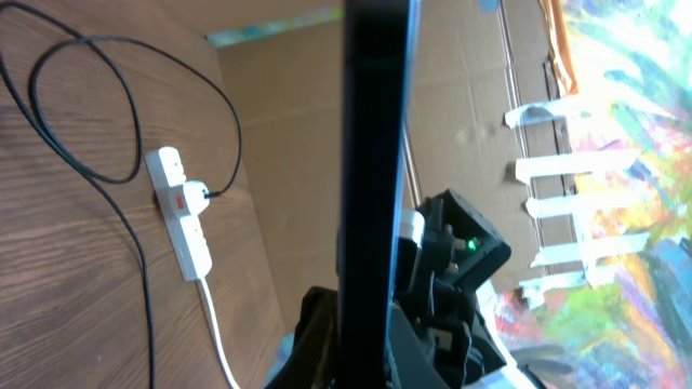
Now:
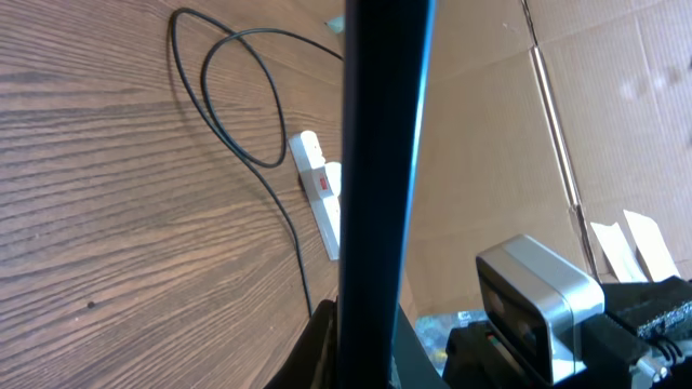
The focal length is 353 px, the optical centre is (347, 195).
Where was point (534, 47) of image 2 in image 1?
hidden
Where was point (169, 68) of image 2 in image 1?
out of view
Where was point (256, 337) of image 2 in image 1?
[77, 370]
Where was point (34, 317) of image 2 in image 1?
out of view
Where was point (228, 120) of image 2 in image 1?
[65, 131]
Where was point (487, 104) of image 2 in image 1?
hidden
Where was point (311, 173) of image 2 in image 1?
[168, 191]
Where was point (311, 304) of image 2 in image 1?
[154, 329]
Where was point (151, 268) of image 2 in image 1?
out of view
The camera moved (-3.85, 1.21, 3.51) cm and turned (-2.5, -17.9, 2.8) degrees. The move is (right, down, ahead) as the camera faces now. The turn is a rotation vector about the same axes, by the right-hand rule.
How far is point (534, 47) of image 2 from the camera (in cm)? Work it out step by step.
Same point in image 1: hidden, so can't triangulate
Estimated depth ~ 78.8 cm
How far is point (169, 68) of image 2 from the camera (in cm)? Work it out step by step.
Same point in image 1: out of view, so can't triangulate
Estimated depth ~ 34.3 cm
